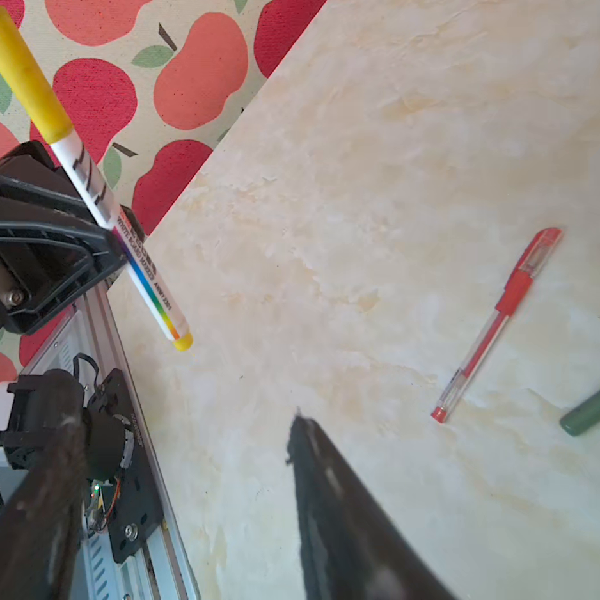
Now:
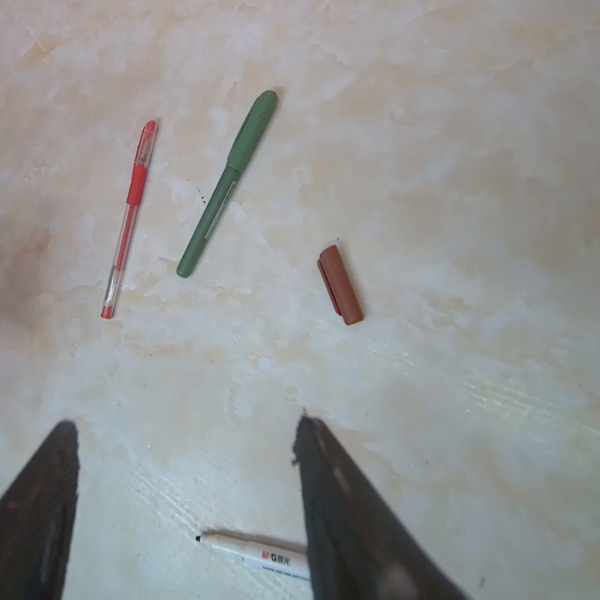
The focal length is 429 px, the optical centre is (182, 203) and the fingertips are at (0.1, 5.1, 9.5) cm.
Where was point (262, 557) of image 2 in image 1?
out of view
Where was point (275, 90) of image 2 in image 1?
out of view
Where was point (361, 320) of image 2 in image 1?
out of view
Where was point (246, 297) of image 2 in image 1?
out of view
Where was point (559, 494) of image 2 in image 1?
out of view
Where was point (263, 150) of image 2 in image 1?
out of view
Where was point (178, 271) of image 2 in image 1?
[563, 423]
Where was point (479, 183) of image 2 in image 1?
out of view
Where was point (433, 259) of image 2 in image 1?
out of view
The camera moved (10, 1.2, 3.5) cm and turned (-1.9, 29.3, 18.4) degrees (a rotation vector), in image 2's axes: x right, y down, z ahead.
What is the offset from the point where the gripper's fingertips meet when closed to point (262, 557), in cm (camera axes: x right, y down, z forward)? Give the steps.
Match in image 1: out of view, so can't triangulate
Depth by eye: about 23.6 cm
Right of the camera: about 4.4 cm
Down from the camera: about 18.2 cm
From the fingertips = (right, down, depth) - fingertips = (4.4, 18.2, 23.6) - (0.1, 5.1, 9.5) = (4.3, 13.1, 14.1) cm
Is that point where the fingertips would close? no
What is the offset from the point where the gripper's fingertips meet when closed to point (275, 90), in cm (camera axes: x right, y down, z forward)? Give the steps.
Match in image 1: out of view, so can't triangulate
Depth by eye: about 31.8 cm
Right of the camera: about 6.9 cm
Down from the camera: about -7.8 cm
From the fingertips = (right, down, depth) - fingertips = (6.9, -7.8, 31.8) - (0.1, 5.1, 9.5) = (6.8, -12.9, 22.3) cm
Is that point where the fingertips would close? no
